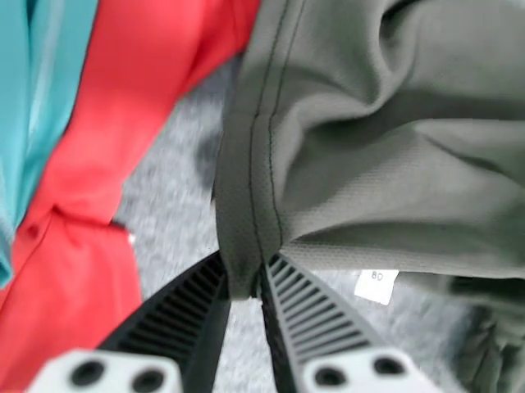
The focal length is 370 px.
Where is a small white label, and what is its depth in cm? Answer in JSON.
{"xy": [377, 286], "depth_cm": 21.2}
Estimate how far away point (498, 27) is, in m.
0.164
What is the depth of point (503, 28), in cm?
16.4
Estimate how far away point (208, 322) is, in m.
0.095
